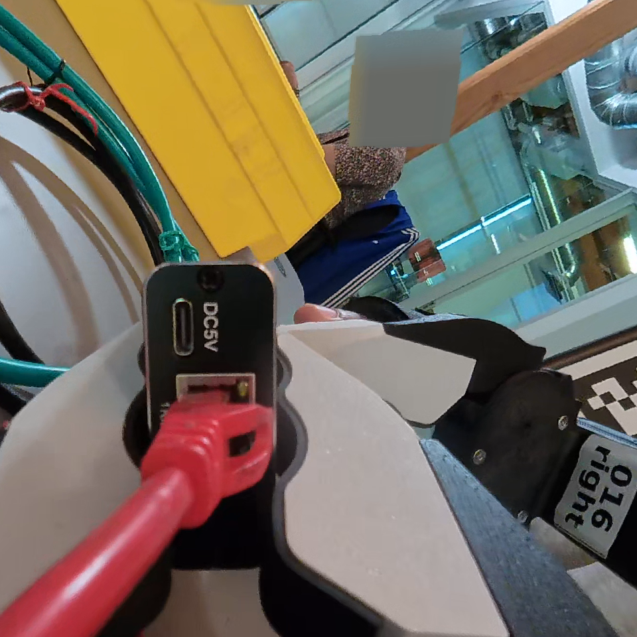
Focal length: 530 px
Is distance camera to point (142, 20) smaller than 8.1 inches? no
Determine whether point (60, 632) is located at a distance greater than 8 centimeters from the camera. no
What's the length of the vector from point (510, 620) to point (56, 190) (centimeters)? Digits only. 23.4
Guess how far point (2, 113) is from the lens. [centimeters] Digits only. 21.5
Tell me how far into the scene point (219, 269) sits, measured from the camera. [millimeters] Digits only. 92
